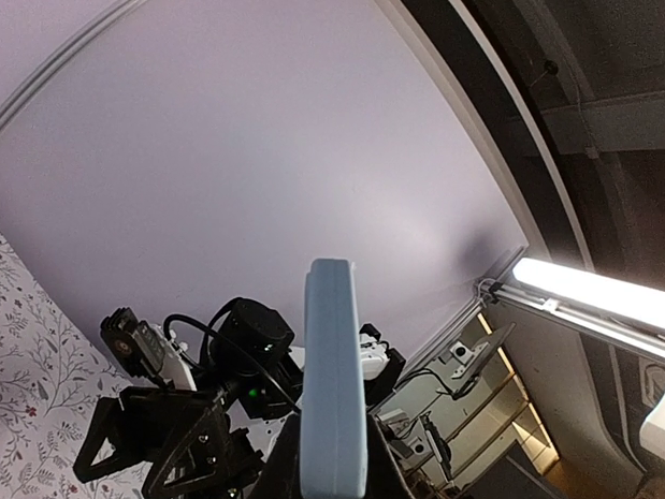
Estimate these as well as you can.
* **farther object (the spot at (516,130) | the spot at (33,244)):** the spot at (516,130)
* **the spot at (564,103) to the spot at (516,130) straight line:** 43 cm
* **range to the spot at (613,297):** 51 cm
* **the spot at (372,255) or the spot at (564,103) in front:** the spot at (372,255)
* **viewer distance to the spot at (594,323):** 54 cm
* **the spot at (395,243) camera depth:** 80 cm
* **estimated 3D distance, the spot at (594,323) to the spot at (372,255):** 48 cm
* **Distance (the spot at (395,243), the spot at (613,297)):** 47 cm
